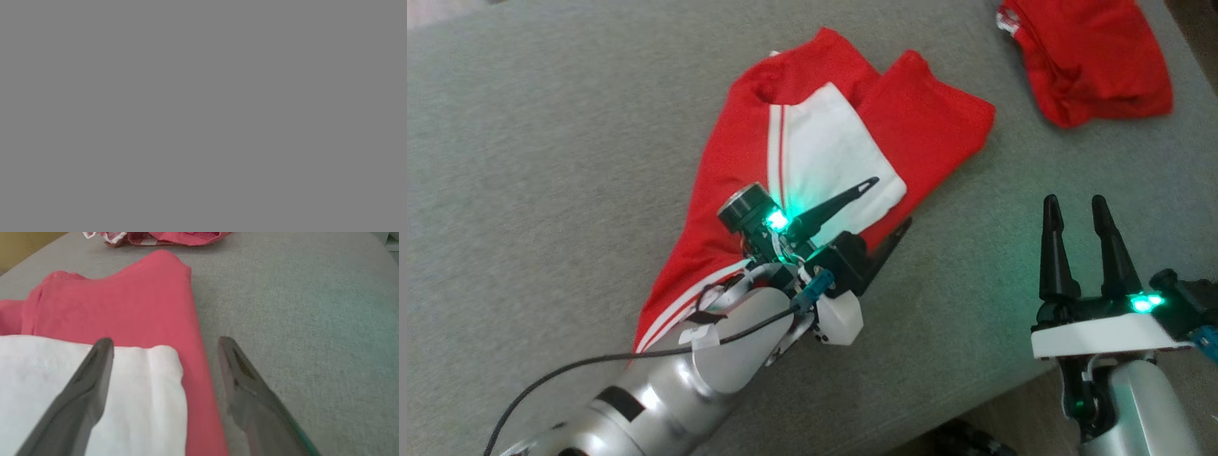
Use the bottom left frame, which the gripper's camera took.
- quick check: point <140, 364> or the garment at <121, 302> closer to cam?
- Point <140, 364> is nearer.
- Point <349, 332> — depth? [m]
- Approximately 0.194 meters.
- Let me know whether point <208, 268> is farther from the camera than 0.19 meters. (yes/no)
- yes
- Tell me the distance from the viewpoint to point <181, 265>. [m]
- I'd say 0.199 meters.
